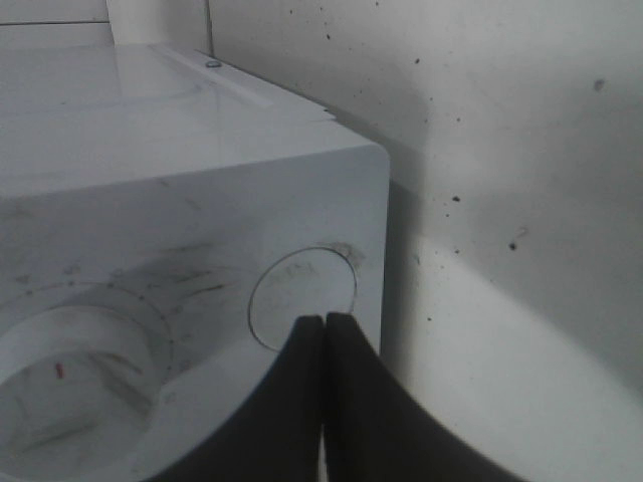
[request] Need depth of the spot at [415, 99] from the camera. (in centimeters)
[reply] 16.1
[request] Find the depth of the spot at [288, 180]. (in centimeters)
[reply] 13.5
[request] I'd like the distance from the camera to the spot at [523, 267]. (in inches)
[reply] 5.2
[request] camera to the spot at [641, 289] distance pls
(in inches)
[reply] 4.1
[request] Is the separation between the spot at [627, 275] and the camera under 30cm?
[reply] Yes.
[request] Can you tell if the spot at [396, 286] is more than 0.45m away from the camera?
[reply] No.
